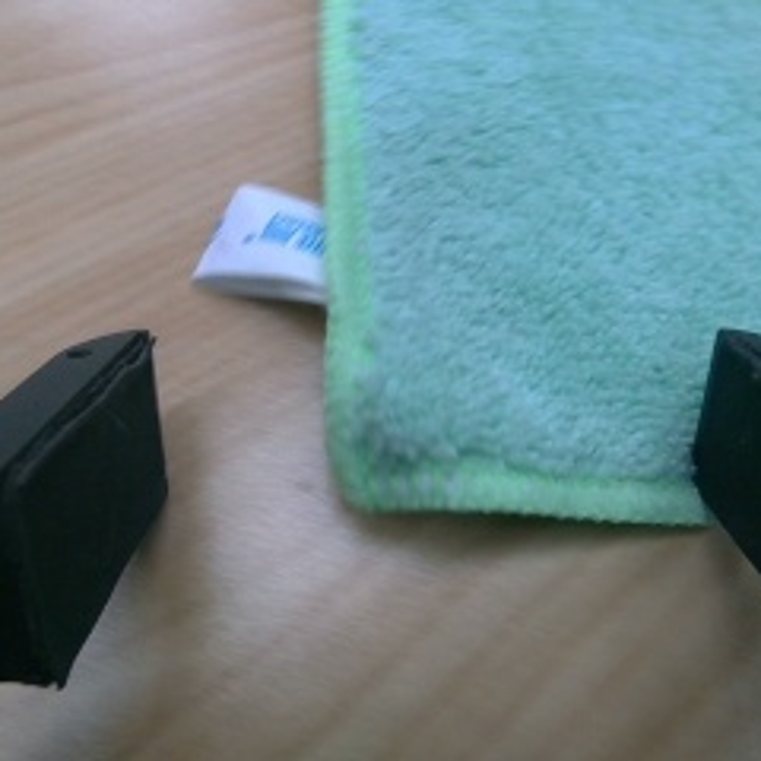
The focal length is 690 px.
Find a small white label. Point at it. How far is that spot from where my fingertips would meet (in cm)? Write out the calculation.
Where the fingertips would meet: pixel (449, 420), depth ≈ 11.2 cm
Small white label: pixel (264, 242), depth ≈ 11.3 cm
Ahead = object depth - fingertip depth = 11.3 - 11.2 = 0.1 cm
Right of the fingertips ≈ -3.0 cm
Down from the fingertips ≈ -2.9 cm
Straight-line distance = √(ahead² + right² + down²) = √(0.1² + (-3.0)² + (-2.9)²) = 4.2 cm
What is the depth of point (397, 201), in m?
0.109
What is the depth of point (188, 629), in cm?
9.2
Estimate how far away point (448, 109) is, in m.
0.120
